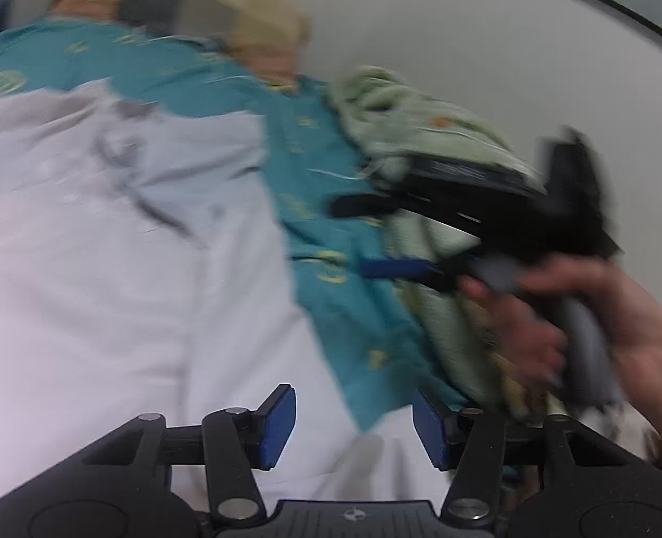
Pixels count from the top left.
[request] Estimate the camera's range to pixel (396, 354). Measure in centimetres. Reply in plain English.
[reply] Maybe 40.1 centimeters.
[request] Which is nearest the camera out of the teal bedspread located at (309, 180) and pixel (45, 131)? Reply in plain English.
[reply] Closer: pixel (45, 131)
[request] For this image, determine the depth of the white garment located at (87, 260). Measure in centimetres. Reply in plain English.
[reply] 25.0 centimeters.
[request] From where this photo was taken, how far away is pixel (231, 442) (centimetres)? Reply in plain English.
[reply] I'd estimate 8.1 centimeters.
